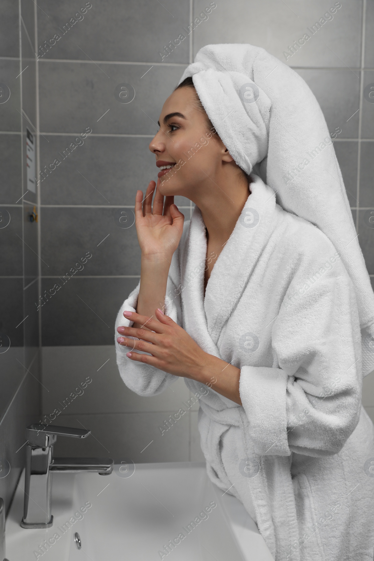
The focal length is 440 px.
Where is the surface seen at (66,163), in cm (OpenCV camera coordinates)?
(-42, -41, 154)

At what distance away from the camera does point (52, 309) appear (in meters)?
1.59

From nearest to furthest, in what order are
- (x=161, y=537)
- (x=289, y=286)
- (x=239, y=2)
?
(x=289, y=286), (x=161, y=537), (x=239, y=2)

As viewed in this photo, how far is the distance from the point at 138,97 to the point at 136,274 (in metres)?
0.62

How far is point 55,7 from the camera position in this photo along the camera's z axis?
148 cm

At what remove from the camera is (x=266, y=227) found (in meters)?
0.92

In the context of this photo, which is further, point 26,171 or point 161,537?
point 26,171

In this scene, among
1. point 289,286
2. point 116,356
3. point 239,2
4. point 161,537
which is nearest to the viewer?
point 289,286

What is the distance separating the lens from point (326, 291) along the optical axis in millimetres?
820

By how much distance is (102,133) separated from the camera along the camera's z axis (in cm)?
154

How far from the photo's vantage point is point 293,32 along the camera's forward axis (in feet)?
5.12

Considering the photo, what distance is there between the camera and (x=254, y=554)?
31.6 inches

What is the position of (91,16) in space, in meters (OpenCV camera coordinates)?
(-0.33, -0.90, 1.50)

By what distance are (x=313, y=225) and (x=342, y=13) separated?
111cm

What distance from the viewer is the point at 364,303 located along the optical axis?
0.90 metres

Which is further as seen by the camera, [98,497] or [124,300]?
[124,300]

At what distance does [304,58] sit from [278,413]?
4.33ft

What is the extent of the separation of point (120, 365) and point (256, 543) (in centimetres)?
47

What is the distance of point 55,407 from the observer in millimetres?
1608

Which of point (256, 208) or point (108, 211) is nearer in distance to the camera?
point (256, 208)

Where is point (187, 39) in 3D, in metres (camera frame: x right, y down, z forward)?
(0.00, -0.84, 1.53)

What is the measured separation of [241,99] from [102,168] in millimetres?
735

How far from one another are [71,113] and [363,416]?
131cm
